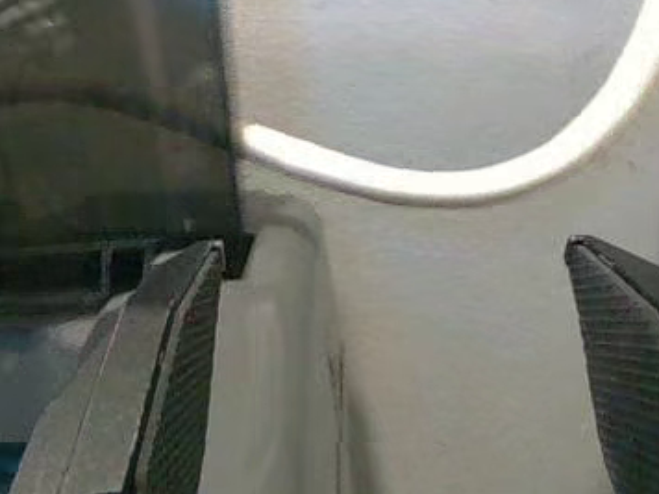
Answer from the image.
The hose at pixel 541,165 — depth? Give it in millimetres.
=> 355 mm.
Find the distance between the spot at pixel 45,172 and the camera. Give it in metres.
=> 0.37 m.
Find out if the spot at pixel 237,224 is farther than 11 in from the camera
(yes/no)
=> Yes.
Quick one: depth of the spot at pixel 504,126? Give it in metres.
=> 0.52 m.
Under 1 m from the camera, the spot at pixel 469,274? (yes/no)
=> Yes.
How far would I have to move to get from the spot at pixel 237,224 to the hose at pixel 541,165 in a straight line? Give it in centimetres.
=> 15 cm.
